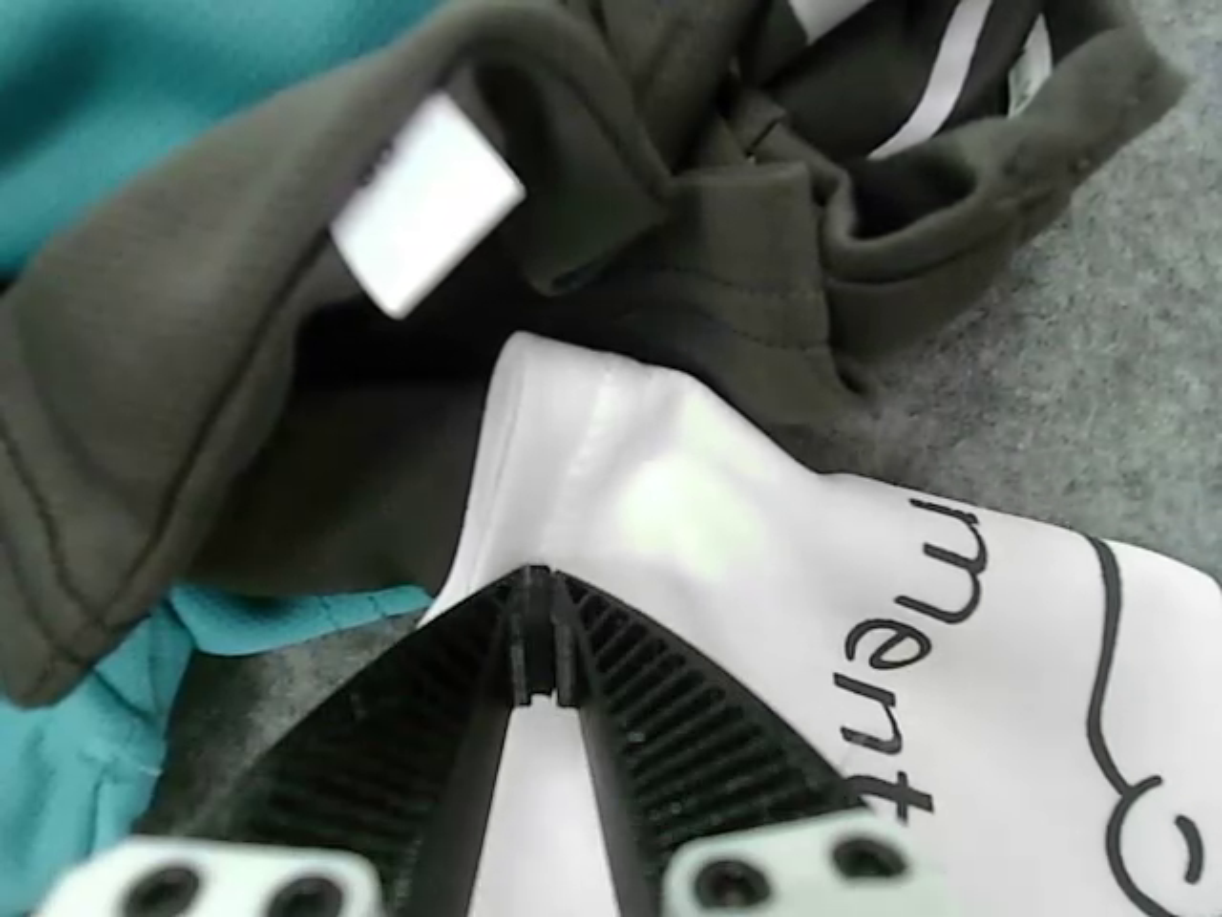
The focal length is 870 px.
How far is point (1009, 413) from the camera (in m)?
0.152
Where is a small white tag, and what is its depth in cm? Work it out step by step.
Location: (443, 186)
Opposite edges: (353, 271), (485, 138)
Size in pixels = sqrt((485 - 353)**2 + (271 - 138)**2) = 187 px
Physical size ~ 1.6 cm
Distance = focal length * physical size / size in pixels = 870 * 1.6 / 187 = 7.4 cm
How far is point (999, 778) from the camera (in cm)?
14.5
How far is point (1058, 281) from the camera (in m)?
0.153
